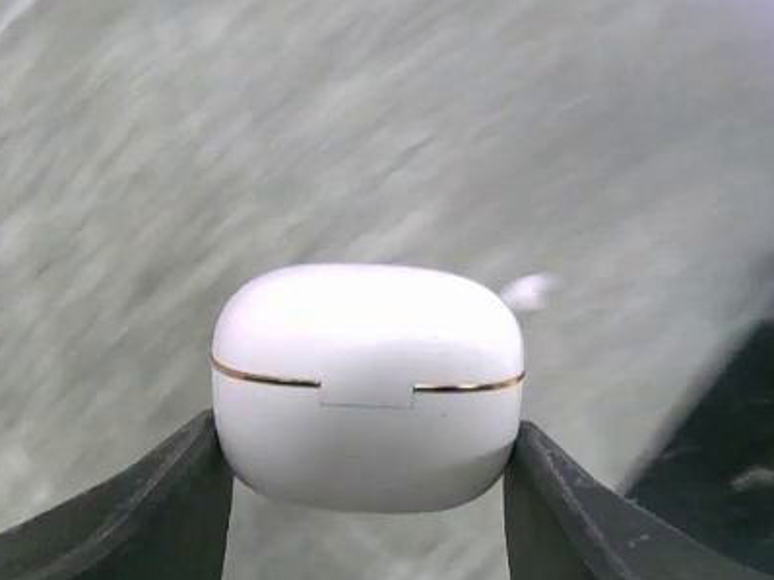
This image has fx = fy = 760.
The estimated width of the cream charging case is 0.05 m.
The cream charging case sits 0.12 m from the camera.
